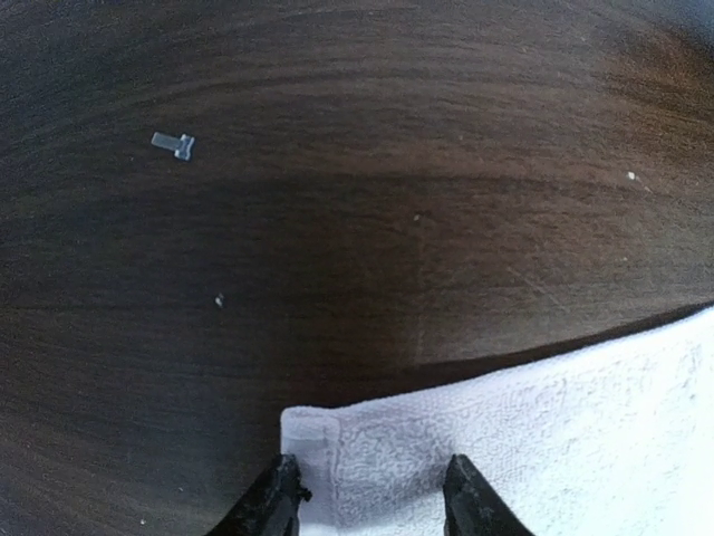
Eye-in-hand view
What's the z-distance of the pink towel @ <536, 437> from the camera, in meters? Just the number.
0.098

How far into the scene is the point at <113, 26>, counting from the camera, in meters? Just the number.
0.086

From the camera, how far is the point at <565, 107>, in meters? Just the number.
0.096

